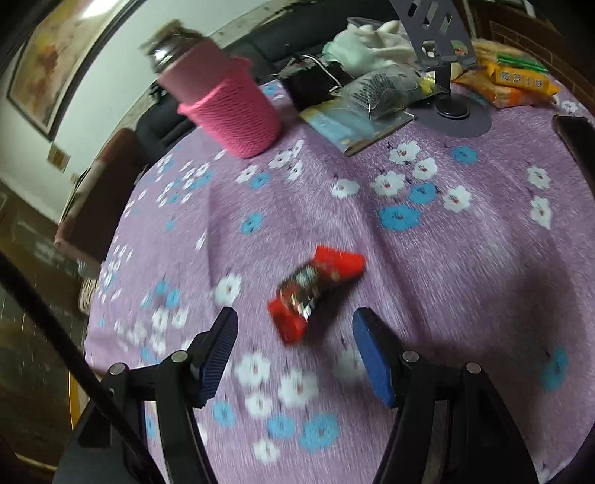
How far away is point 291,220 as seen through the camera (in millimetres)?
170

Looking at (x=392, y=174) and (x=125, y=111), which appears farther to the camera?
(x=125, y=111)

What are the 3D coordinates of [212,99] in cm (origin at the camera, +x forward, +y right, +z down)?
(16.7, -7.5, -13.9)

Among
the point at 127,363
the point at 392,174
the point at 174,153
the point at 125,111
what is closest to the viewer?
the point at 392,174

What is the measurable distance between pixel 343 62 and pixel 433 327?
0.279 m

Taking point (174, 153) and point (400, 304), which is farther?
point (174, 153)

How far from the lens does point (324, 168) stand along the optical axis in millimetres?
167

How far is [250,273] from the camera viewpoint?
6.52 inches

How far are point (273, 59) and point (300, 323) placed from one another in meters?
1.178

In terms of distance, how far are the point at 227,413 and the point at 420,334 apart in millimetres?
136

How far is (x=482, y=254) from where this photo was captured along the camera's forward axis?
95 mm

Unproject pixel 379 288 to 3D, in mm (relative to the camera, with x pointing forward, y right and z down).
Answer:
(109, 42, 18)

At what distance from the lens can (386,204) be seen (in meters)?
0.138

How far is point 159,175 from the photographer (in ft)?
1.316

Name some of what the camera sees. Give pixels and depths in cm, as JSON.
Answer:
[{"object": "pink-sleeved bottle", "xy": [227, 108], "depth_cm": 18.0}, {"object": "grey stand", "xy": [451, 108], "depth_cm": 14.1}, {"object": "red wrapped snack", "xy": [316, 290], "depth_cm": 11.7}]

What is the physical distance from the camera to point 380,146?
0.163 metres

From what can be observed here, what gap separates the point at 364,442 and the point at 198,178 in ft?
1.110

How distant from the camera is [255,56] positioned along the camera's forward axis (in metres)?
0.790
